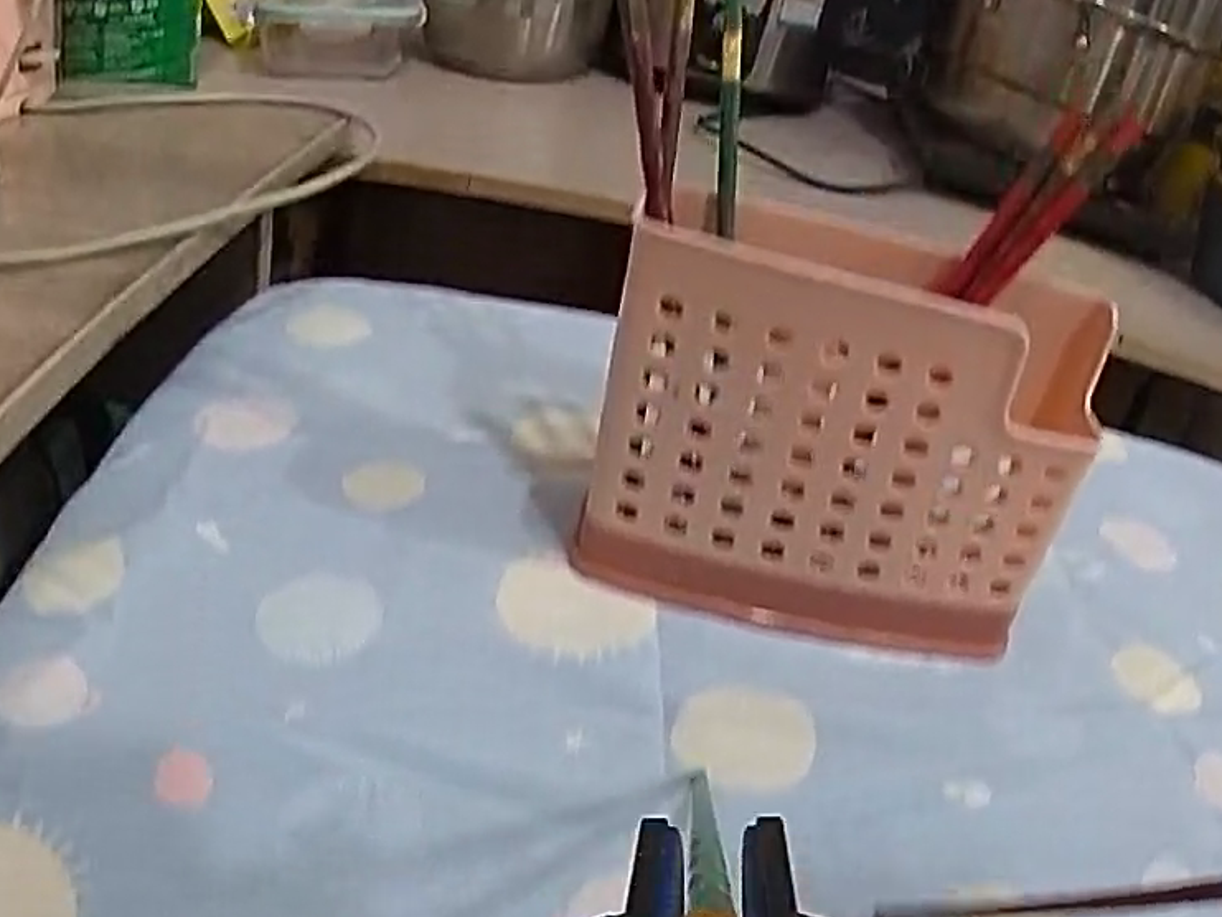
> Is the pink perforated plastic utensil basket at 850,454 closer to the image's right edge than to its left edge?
yes
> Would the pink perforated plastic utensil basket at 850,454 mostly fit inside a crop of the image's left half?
no
